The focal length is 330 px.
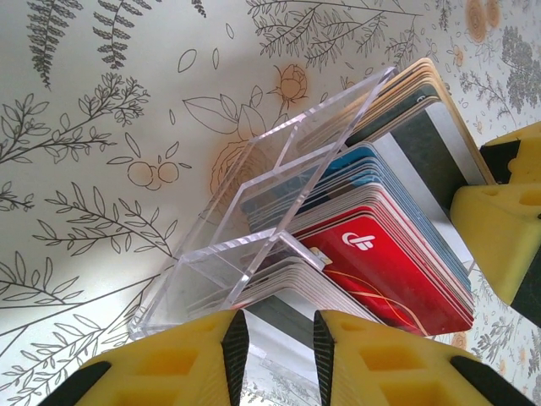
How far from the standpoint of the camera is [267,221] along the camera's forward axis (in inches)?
4.03

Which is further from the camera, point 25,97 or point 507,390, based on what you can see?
point 25,97

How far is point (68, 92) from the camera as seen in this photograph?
4.28 inches

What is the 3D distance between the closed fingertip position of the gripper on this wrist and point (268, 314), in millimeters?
11

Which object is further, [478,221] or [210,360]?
[478,221]

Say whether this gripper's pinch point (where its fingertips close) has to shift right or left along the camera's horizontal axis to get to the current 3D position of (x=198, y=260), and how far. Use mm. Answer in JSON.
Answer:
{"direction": "left", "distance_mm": 29}

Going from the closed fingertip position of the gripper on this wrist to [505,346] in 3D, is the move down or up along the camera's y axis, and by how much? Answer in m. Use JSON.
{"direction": "down", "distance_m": 0.112}

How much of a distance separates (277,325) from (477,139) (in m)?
0.28

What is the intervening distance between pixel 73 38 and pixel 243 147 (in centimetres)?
7.3

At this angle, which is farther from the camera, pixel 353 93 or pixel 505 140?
pixel 505 140

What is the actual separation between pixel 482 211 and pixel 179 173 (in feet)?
0.37

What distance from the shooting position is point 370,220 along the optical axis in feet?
0.32

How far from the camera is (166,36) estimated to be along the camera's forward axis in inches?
5.04

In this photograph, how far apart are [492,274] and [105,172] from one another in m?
0.14

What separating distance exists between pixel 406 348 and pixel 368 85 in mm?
84

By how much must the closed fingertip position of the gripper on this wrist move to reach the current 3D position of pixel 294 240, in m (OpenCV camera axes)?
(0.005, -0.023, 0.005)

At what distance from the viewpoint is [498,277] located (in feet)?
0.36

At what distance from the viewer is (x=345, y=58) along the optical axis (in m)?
0.19

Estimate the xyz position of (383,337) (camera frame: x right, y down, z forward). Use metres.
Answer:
(0.024, 0.029, 0.071)

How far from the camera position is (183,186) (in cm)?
13.2

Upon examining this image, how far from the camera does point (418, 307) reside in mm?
126

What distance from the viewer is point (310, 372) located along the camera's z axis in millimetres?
129

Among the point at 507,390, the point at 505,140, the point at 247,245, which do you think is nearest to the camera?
the point at 507,390

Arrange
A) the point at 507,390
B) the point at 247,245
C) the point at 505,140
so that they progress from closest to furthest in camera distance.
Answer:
1. the point at 507,390
2. the point at 247,245
3. the point at 505,140

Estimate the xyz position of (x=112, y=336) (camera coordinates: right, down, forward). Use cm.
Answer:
(-5.8, 4.7, 11.7)

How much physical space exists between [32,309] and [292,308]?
0.08 m

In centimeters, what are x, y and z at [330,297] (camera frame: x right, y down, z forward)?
(1.9, 3.1, 10.8)
